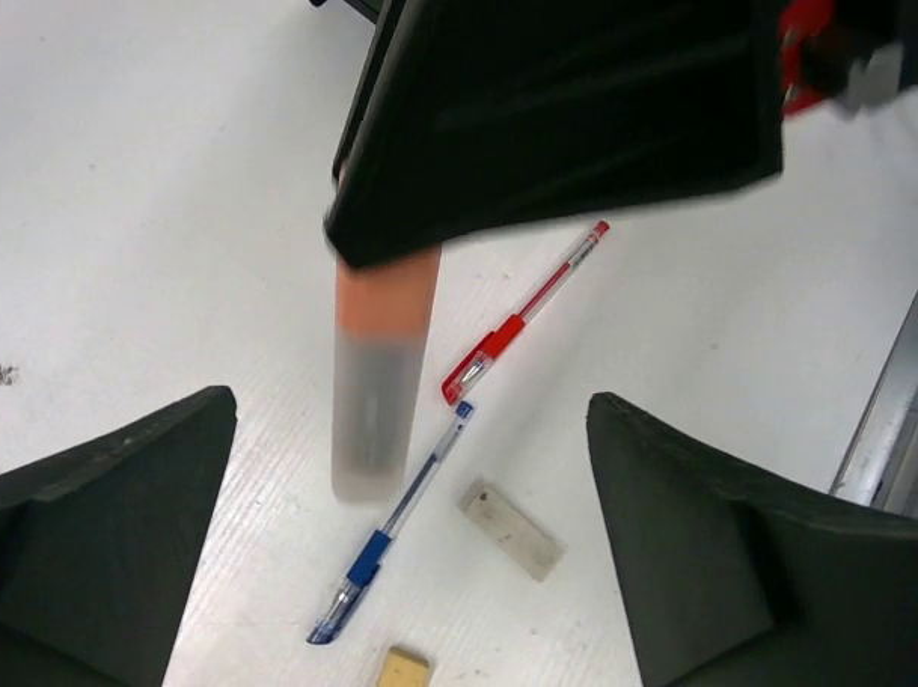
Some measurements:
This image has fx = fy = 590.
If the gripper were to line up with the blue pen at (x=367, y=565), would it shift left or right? Confirmed: left.
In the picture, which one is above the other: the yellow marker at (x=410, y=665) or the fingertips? In the picture, the fingertips are above the yellow marker at (x=410, y=665).
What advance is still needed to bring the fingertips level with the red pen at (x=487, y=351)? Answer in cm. About 12.6 cm.
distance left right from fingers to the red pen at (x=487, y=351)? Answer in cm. 3.8 cm right.
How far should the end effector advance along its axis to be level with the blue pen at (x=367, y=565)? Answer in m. 0.020 m more.
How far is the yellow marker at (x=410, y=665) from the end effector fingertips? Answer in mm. Something like 207 mm.
